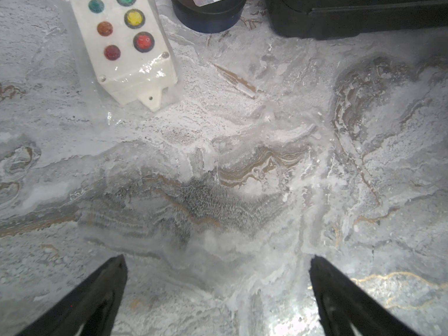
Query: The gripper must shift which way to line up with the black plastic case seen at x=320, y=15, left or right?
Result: right
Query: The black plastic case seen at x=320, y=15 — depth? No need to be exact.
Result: ~17 cm
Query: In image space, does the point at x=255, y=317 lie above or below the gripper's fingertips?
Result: below
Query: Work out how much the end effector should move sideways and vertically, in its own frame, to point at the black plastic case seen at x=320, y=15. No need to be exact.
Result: right 9 cm / up 11 cm
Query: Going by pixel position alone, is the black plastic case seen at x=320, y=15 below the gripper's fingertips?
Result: no
